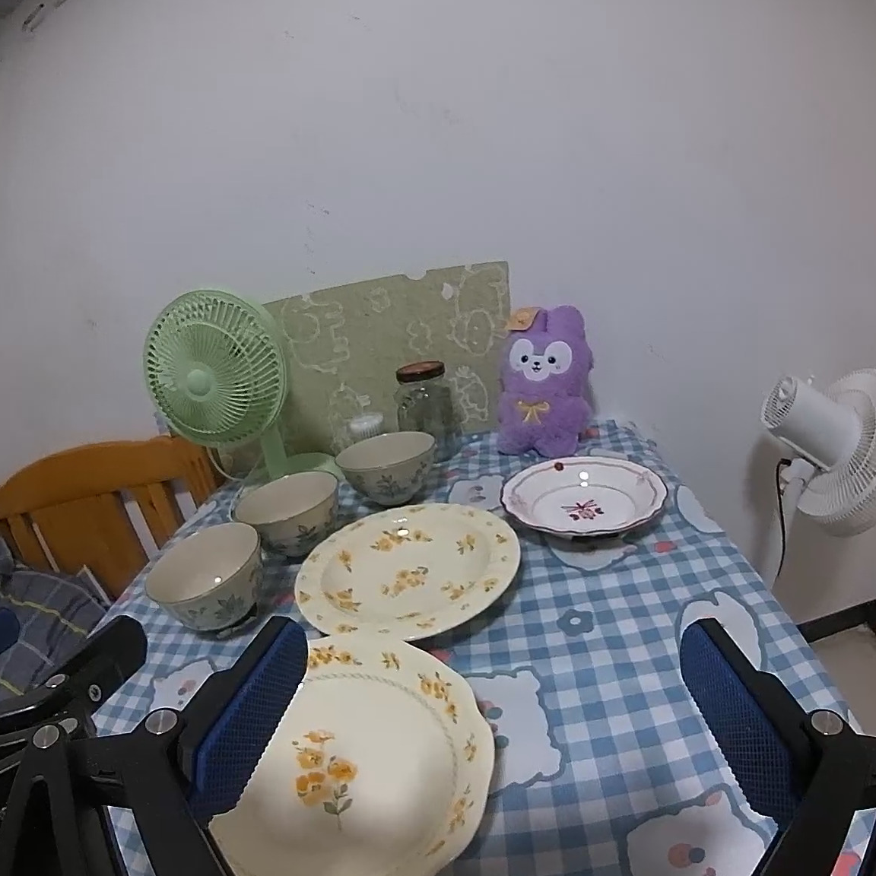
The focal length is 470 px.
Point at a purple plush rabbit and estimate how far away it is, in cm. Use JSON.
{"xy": [545, 389], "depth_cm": 63.0}
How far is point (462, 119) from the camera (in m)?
0.55
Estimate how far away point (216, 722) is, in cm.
6.8
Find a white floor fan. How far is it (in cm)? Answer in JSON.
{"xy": [838, 441], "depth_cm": 57.7}
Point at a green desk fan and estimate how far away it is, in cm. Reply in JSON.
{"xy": [217, 369], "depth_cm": 47.9}
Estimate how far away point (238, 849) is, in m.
0.18
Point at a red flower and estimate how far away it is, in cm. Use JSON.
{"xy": [585, 515], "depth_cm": 49.7}
